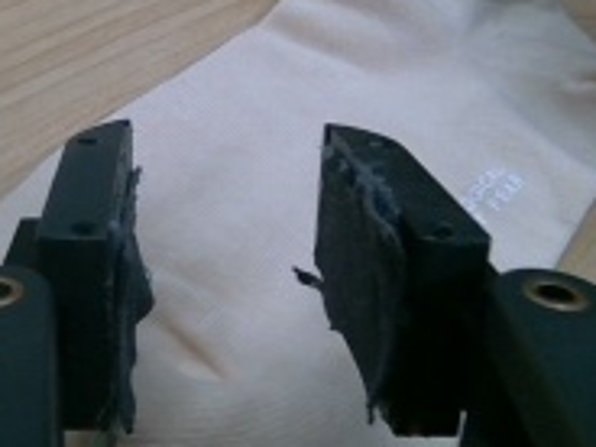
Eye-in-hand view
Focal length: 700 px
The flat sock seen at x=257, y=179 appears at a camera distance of 5 inches.
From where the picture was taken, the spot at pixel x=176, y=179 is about 5 inches away.
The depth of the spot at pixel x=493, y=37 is 7 inches.
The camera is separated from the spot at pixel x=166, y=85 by 6 inches.
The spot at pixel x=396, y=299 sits 3 inches from the camera.
